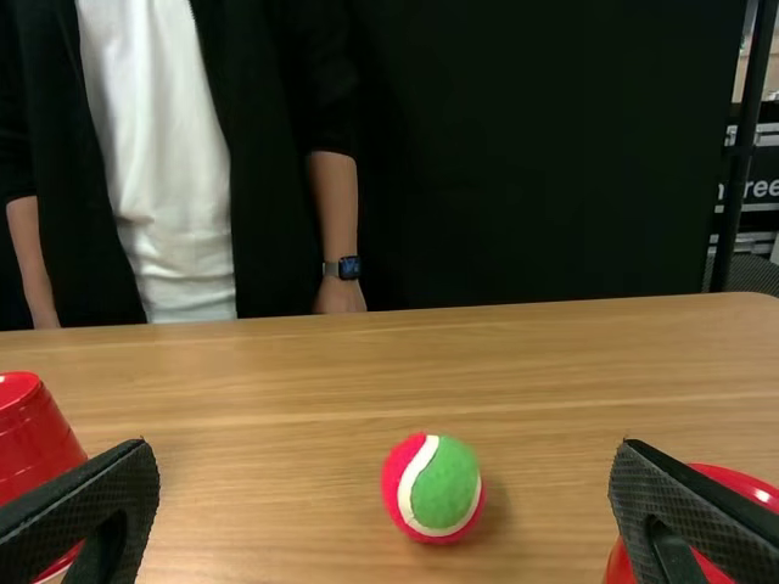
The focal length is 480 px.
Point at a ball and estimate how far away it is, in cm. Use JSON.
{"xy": [432, 488], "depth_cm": 27.3}
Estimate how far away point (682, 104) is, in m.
0.748
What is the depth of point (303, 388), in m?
0.481
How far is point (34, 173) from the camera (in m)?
0.678
